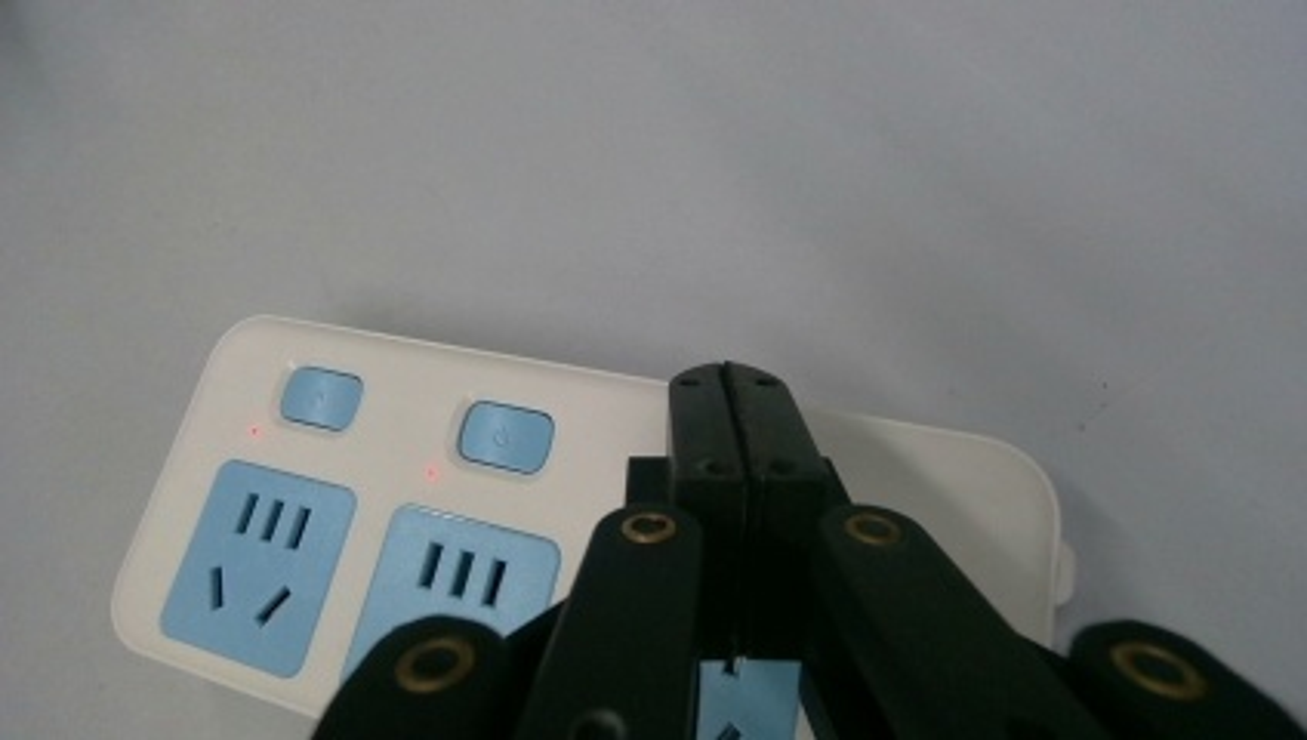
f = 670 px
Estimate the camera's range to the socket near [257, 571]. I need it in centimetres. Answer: I'd estimate 12 cm.
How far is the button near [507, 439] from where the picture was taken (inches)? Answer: I'd estimate 5 in.
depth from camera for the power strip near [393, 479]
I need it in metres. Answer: I'd estimate 0.12 m.
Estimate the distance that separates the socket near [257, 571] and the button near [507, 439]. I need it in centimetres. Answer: Around 5 cm, point to point.
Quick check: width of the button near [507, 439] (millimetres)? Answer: It measures about 11 mm.
